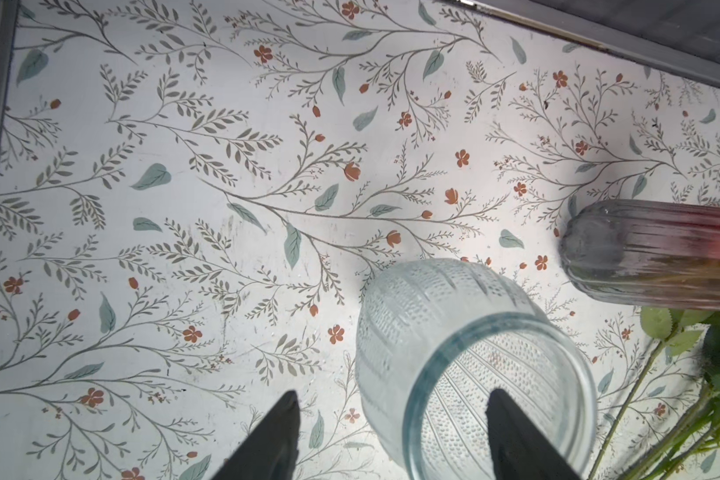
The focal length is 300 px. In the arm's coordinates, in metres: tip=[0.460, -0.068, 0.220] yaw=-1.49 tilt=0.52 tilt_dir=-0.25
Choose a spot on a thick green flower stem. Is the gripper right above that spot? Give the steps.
Thick green flower stem: pixel (660, 348)
Where the gripper would land: (381, 381)
Offset right in the image ≈ 0.362 m
Offset up in the image ≈ -0.066 m (as if seen from straight overhead; perspective puts the point's pixel above the landing spot)
Image right, in the arm's axes = (cos(yaw), sin(yaw)) = (cos(-1.49), sin(-1.49)) = (0.081, -0.997)
Image up, in the arm's axes = (-sin(yaw), cos(yaw)) = (0.997, 0.081)
Move = offset right × image right + offset up × image up = 0.362 × (0.081, -0.997) + (-0.066) × (0.997, 0.081) = (-0.036, -0.366) m
Goal = tip + move = (0.460, -0.068) + (-0.036, -0.366) = (0.424, -0.434) m
Distance to move = √((-0.036)² + (-0.366)²) = 0.368 m
Lined up (within 0.02 m)? 0.368 ≥ 0.02, so no
